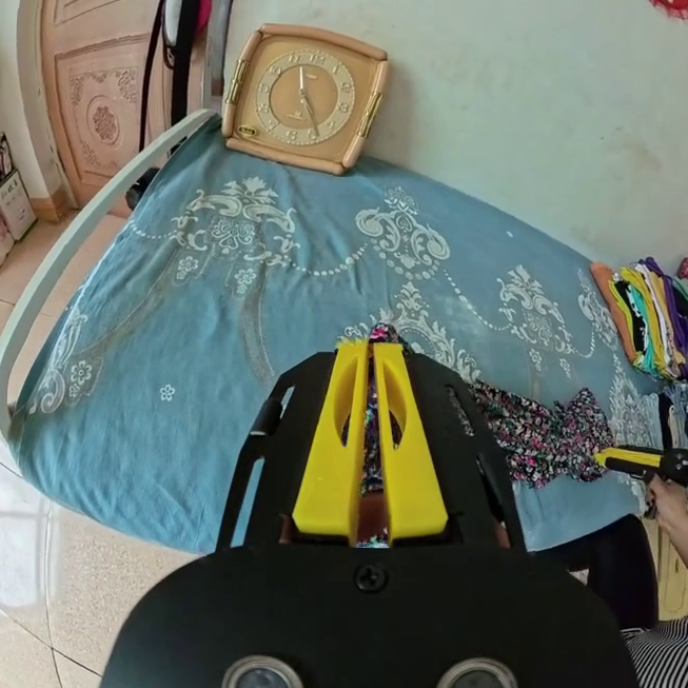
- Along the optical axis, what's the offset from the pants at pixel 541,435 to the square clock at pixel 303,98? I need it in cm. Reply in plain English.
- The depth of the square clock at pixel 303,98 minus the depth of the pants at pixel 541,435 comes out to 12.9 centimetres.
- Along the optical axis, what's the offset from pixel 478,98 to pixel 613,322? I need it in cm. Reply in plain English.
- The depth of pixel 613,322 minus the depth of pixel 478,98 comes out to 21.6 centimetres.
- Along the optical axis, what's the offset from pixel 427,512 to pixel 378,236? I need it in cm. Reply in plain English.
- The depth of pixel 378,236 minus the depth of pixel 427,512 comes out to 62.0 centimetres.
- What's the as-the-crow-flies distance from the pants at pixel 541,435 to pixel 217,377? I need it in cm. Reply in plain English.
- A straight line from the pants at pixel 541,435 to pixel 217,377 would be 63.0 centimetres long.
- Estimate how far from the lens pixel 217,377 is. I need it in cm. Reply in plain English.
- The depth of pixel 217,377 is 43.9 centimetres.
